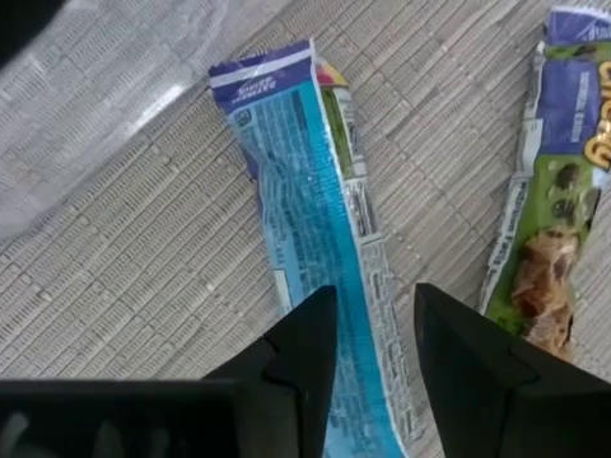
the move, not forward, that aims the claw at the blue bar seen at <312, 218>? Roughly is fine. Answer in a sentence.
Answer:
The planar move that aligns the end effector with the blue bar seen at <312, 218> is 2cm to the left and 2cm up.
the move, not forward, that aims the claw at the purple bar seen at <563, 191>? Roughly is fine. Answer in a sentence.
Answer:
The planar move that aligns the end effector with the purple bar seen at <563, 191> is 6cm to the right and 2cm up.
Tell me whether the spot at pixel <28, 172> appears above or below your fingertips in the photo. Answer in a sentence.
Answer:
In the photo, the spot at pixel <28, 172> is above the fingertips.
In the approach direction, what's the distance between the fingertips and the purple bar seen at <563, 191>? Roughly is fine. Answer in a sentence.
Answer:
Ignoring sideways offset, the purple bar seen at <563, 191> is ahead of the fingertips along the gripper's axis by 3cm.
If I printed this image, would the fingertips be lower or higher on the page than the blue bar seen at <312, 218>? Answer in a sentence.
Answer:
The fingertips are lower in the image.
